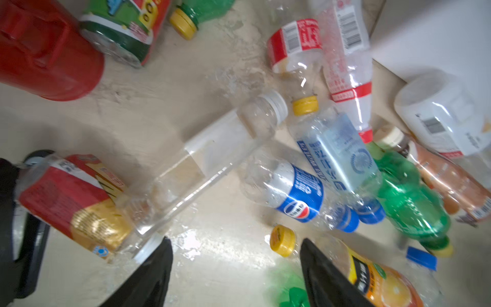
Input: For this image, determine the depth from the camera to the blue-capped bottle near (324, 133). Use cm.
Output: 20 cm
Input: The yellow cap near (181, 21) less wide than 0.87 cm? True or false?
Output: false
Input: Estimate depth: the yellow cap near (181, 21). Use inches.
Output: 8 in
